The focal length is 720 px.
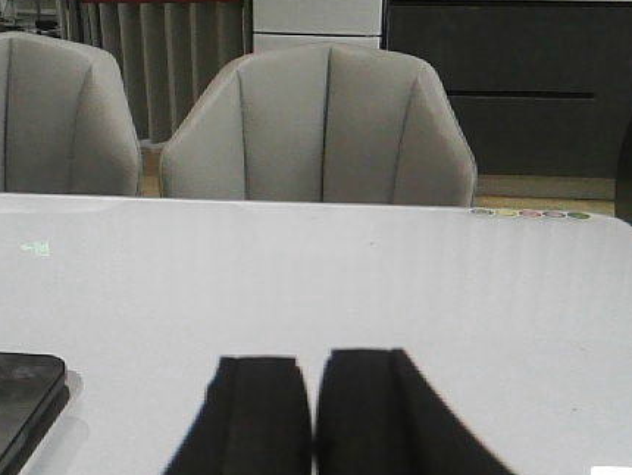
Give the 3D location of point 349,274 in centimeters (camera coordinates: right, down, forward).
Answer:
(3.1, 3.5, 68.9)

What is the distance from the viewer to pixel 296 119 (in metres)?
1.167

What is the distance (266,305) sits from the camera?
0.621m

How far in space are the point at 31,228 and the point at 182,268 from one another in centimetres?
21.1

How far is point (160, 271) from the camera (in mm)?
687

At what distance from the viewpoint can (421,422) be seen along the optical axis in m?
0.105

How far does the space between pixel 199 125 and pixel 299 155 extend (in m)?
0.170

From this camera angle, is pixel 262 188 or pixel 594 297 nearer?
pixel 594 297

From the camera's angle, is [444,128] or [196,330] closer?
[196,330]

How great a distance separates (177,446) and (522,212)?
22.04 inches

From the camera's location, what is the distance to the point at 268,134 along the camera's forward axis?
3.804 feet

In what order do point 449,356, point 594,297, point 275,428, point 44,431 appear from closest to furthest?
point 275,428
point 44,431
point 449,356
point 594,297

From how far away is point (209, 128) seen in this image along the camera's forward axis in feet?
3.676

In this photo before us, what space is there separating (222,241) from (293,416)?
2.155ft

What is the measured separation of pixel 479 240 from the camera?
0.777m

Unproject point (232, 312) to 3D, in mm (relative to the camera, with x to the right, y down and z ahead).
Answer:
(-70, 63, 608)

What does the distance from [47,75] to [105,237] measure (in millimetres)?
518

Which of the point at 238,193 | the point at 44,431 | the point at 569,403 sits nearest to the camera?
the point at 44,431

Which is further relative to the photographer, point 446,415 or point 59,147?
point 59,147

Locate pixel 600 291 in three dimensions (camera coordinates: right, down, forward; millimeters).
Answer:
(255, 48, 665)

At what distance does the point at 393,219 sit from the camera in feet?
2.732

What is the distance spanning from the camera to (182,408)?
1.565ft

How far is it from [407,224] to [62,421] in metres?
0.468
